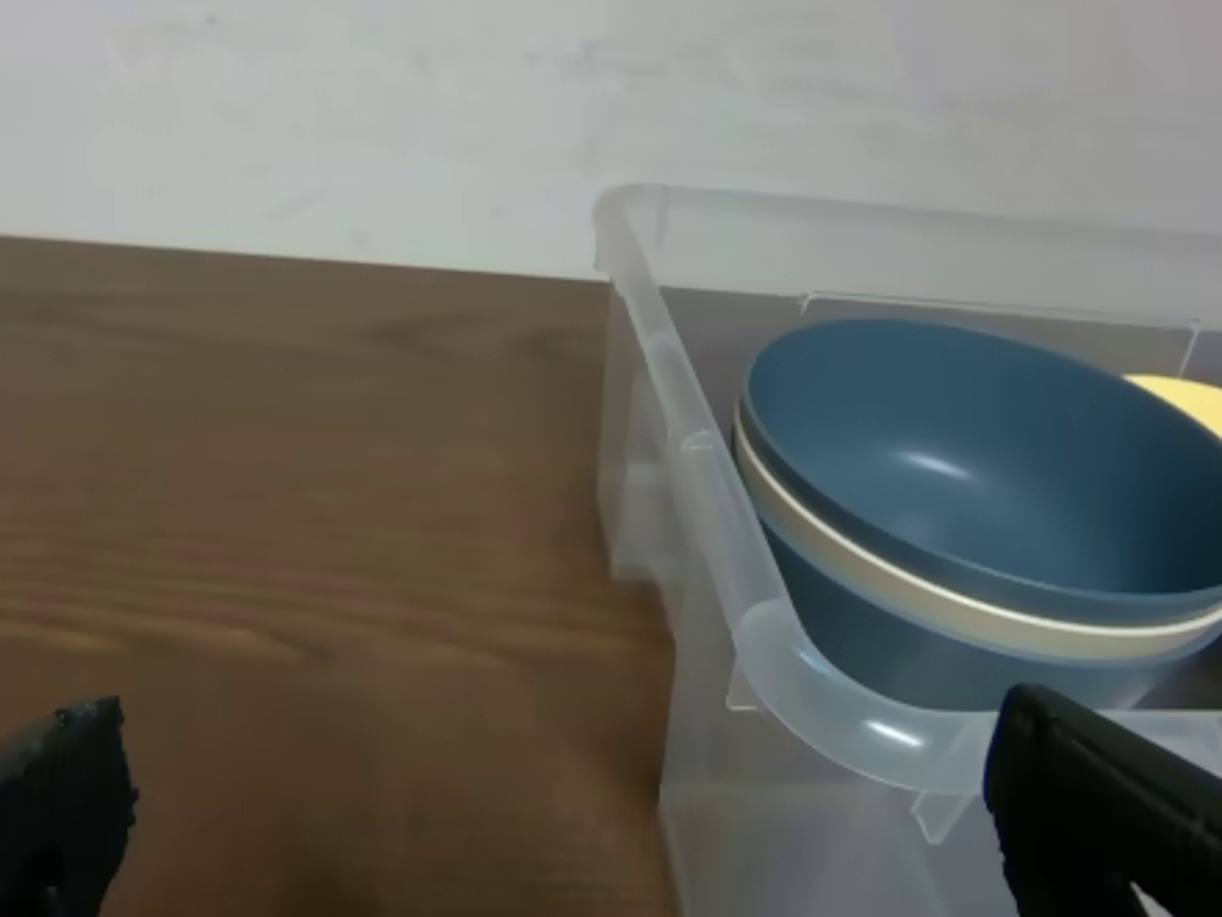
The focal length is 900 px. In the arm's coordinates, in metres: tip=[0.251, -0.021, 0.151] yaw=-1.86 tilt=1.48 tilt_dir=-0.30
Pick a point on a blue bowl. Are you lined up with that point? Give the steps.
Blue bowl: pixel (1010, 486)
Going straight down, the gripper lands: below the image
Error right in the image ≈ 0.198 m
Error up in the image ≈ 0.221 m
Image right, in the arm's axes = (cos(yaw), sin(yaw)) = (cos(-1.86), sin(-1.86)) = (-0.285, -0.958)
Image up, in the arm's axes = (-sin(yaw), cos(yaw)) = (0.958, -0.285)
Move = error right · image right + error up · image up = 0.198 · (-0.285, -0.958) + 0.221 · (0.958, -0.285) = (0.155, -0.253) m
Goal = tip + move = (0.251, -0.021) + (0.155, -0.253) = (0.406, -0.274) m
Length of the move = √(0.155² + (-0.253)²) = 0.297 m
Lined up (within 0.02 m)? 0.297 ≥ 0.02, so no
